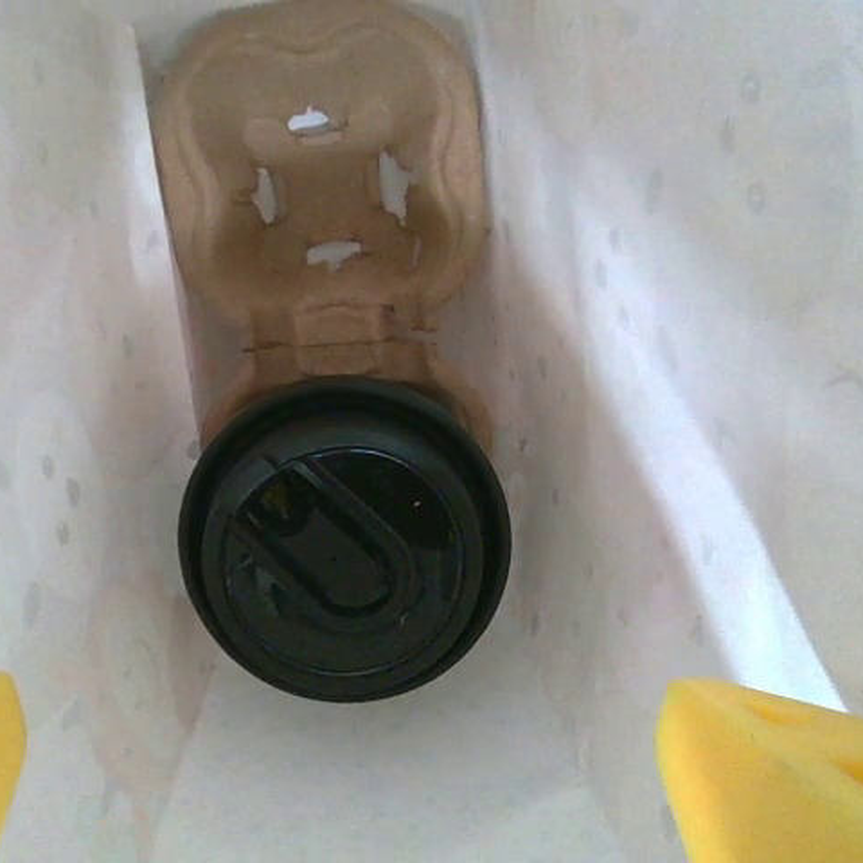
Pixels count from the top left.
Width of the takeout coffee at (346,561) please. 8.2 cm
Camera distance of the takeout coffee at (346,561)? 17.5 cm
